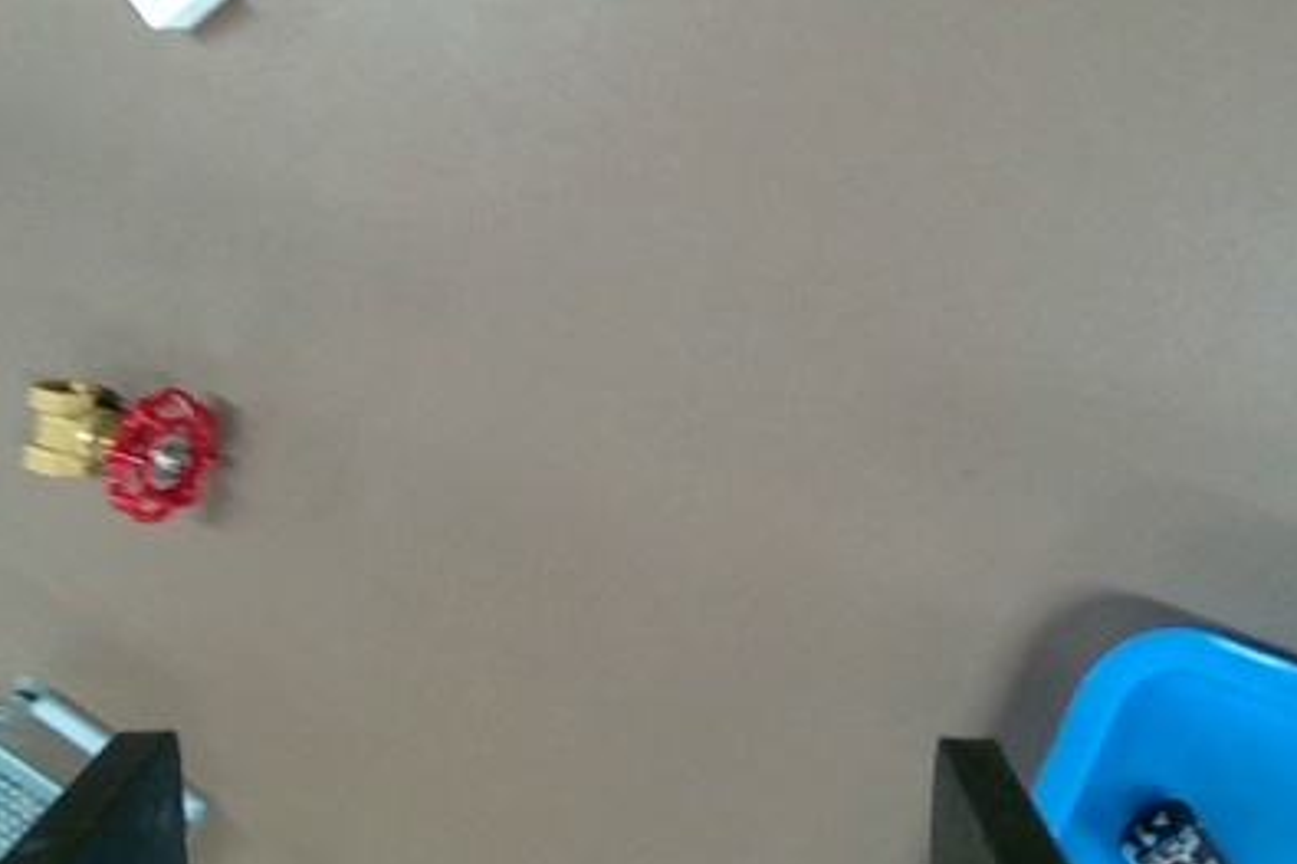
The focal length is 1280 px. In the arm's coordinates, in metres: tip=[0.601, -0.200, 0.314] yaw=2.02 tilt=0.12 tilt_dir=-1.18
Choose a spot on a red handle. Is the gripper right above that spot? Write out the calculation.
Red handle: pixel (123, 448)
Spot straight below the gripper: (711, 421)
Gap right in the image ~ -0.212 m
Gap up in the image ~ -0.003 m
Image right, in the arm's axes = (cos(yaw), sin(yaw)) = (cos(2.02), sin(2.02)) = (-0.434, 0.901)
Image up, in the arm's axes = (-sin(yaw), cos(yaw)) = (-0.901, -0.434)
Move = gap right * image right + gap up * image up = -0.212 * (-0.434, 0.901) + (-0.003) * (-0.901, -0.434) = (0.095, -0.190) m
New position = tip + move = (0.601, -0.200) + (0.095, -0.190) = (0.696, -0.390) m
Length of the move = sqrt(0.095**2 + (-0.190)**2) = 0.212 m
Lined up (within 0.02 m)? 0.212 >= 0.02, so no
